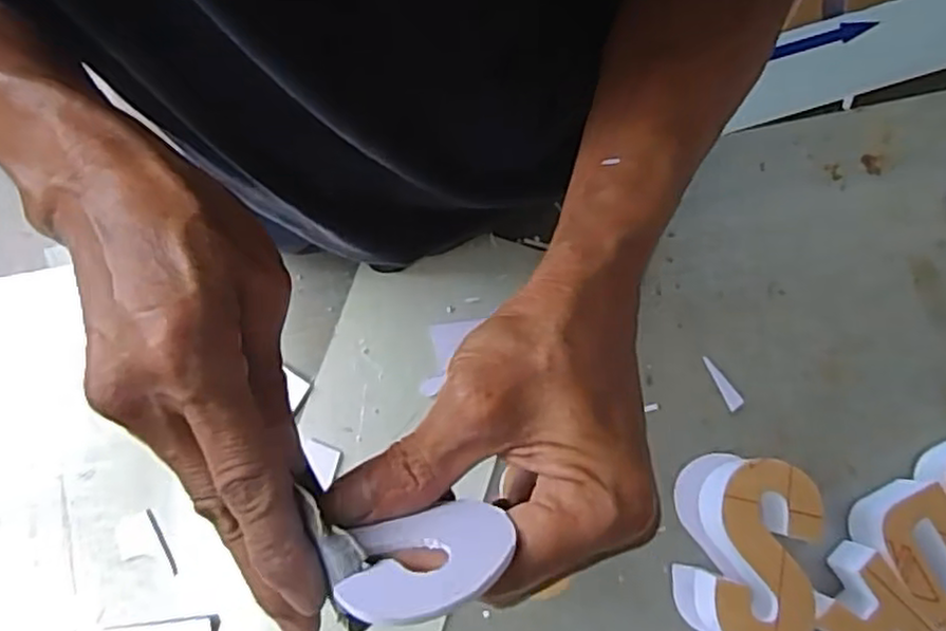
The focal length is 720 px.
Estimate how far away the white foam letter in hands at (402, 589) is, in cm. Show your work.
Endpoints: (333, 591), (516, 539)
Physical size ≈ 5.6 cm
Apparent size = √((516 - 333)² + (591 - 539)²) = 190 px
Depth = focal length · physical size / apparent size = 720 · 5.6 / 190 = 21.2 cm
